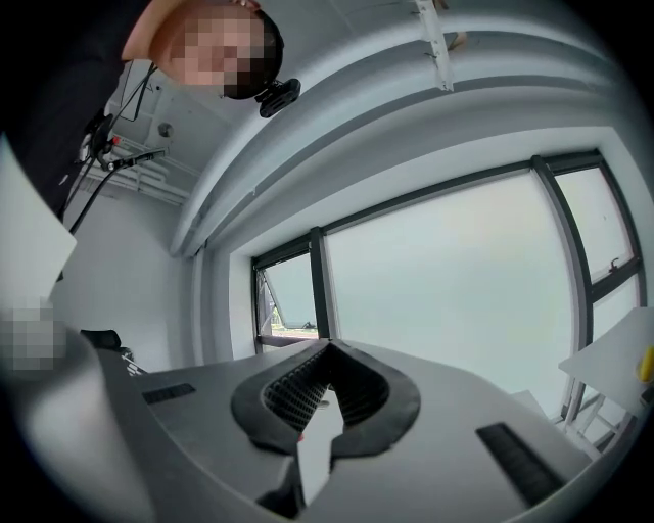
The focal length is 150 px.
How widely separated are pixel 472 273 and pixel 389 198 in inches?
25.55

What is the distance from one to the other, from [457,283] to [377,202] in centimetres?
67.2

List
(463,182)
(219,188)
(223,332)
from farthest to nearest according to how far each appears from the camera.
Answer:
(223,332) > (219,188) > (463,182)

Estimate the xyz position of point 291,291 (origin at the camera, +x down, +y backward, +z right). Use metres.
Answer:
(0.303, -1.489, -0.380)

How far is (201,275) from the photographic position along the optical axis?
1.59 m

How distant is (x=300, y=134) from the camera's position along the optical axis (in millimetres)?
605

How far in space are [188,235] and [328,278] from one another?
6.065ft

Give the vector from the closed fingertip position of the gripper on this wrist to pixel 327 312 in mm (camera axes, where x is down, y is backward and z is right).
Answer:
(290, -900, -10)

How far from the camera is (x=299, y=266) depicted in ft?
4.45

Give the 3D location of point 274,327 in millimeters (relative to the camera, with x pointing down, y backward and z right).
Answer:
(737, -1582, -618)

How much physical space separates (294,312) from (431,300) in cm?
124.9

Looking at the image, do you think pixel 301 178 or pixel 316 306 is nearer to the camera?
pixel 301 178

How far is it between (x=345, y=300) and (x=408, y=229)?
62.6cm

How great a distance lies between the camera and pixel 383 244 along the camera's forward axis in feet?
3.16

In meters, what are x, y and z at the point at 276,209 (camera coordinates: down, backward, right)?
(-0.373, -1.058, -0.390)

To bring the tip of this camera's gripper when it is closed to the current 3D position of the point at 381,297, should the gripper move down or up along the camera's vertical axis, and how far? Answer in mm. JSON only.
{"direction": "down", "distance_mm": 176}

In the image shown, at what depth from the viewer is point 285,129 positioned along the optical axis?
60.5cm

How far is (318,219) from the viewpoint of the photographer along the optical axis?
41.21 inches

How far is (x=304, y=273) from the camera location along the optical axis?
1.35 meters

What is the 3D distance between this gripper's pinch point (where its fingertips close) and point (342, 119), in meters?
0.83

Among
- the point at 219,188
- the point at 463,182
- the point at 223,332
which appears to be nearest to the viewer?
the point at 463,182

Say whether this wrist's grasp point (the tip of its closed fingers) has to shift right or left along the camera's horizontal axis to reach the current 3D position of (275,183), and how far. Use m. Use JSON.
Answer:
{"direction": "left", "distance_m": 0.367}

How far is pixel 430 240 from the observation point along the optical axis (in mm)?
810

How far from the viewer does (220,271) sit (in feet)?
4.97

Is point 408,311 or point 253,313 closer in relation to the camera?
point 408,311

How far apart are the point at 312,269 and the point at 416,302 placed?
0.73m

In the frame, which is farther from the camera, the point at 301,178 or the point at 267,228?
the point at 267,228
